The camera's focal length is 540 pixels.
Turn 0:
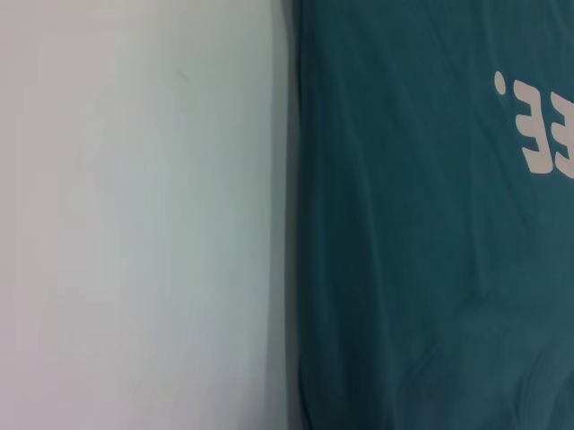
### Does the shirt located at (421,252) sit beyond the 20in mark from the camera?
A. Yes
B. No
B

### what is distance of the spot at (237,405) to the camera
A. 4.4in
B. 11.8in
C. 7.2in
C

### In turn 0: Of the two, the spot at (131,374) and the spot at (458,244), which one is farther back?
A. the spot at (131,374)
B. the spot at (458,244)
B

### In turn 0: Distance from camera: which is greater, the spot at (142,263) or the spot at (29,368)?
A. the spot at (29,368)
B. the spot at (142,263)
B

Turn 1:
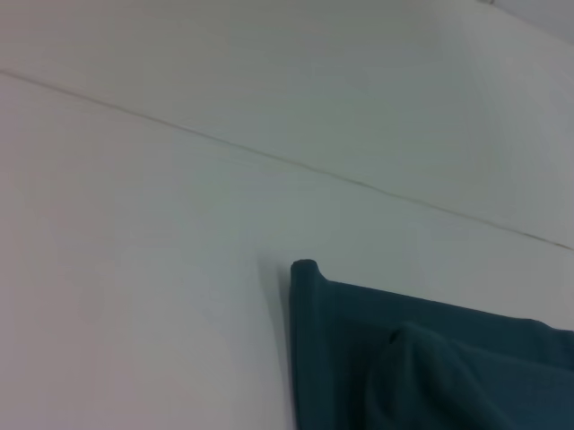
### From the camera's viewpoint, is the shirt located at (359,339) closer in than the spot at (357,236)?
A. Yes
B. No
A

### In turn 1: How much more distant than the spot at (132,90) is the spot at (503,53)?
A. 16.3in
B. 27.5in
A

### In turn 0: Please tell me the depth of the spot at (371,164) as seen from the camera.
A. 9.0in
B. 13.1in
A

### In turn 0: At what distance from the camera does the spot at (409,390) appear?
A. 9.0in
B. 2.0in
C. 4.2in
A

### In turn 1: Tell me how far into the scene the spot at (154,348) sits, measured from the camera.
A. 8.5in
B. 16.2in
A

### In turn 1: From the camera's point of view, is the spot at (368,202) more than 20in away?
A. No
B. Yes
A

